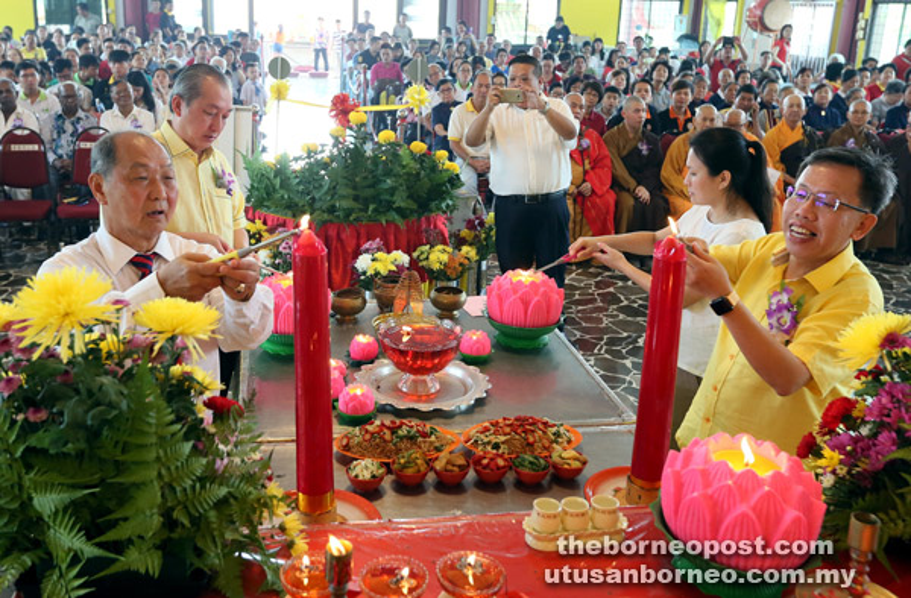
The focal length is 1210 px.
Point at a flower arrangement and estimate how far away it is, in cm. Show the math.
Position in the image: (354, 178)
Edge pixels: (249, 178), (459, 178)
Apparent size = 459 - 249 = 210 px
Real size ≈ 73.0 cm
Distance from the camera = focal length · real size / apparent size = 1210 · 73.0 / 210 = 420.6 cm
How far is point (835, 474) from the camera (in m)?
1.70
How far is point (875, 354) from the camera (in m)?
1.69
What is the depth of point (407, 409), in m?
2.37
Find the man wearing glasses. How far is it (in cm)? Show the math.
Position in the image: (790, 302)
Edge pixels: (732, 433), (857, 151)
Apparent size = √((857 - 732)² + (433 - 151)²) = 308 px
Real size ≈ 56.9 cm
Distance from the camera = focal length · real size / apparent size = 1210 · 56.9 / 308 = 223.5 cm
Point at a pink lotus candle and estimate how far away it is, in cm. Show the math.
Position in the image: (741, 498)
Edge pixels: (664, 472), (822, 525)
Apparent size = √((822 - 664)² + (525 - 472)²) = 167 px
Real size ≈ 22.0 cm
Distance from the camera = focal length · real size / apparent size = 1210 · 22.0 / 167 = 159.4 cm
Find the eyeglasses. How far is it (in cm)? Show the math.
Position in the image: (822, 201)
Edge pixels: (788, 191), (870, 211)
Apparent size = √((870 - 788)² + (211 - 191)²) = 84 px
Real size ≈ 15.3 cm
Distance from the camera = focal length · real size / apparent size = 1210 · 15.3 / 84 = 220.4 cm
